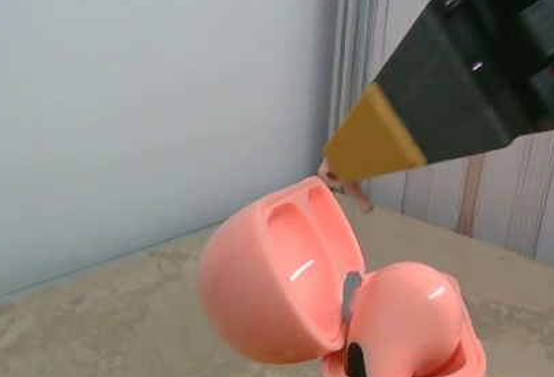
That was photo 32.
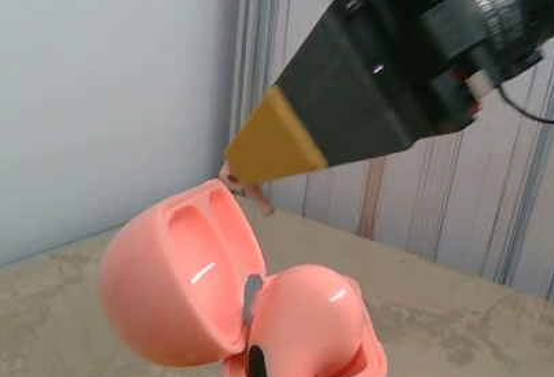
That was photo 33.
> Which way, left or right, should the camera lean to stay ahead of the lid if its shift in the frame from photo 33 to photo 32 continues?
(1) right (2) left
1
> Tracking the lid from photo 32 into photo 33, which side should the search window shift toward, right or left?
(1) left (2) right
1
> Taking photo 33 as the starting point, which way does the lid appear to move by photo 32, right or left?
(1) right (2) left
1
